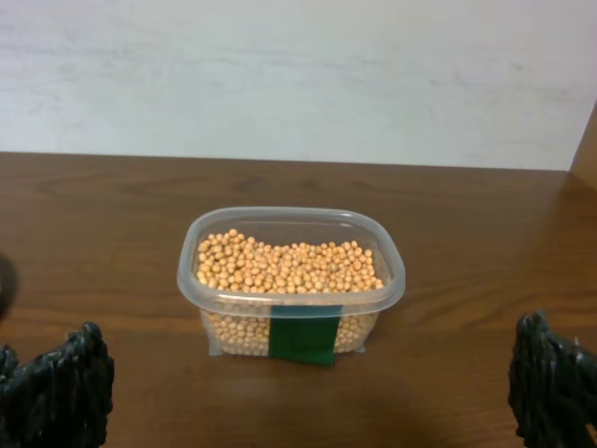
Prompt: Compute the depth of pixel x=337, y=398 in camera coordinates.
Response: ~0.276m

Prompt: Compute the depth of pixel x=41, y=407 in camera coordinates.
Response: ~0.075m

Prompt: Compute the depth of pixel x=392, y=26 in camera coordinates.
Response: ~0.542m

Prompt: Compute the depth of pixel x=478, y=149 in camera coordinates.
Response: ~0.651m

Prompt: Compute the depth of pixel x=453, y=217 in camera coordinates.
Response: ~0.510m

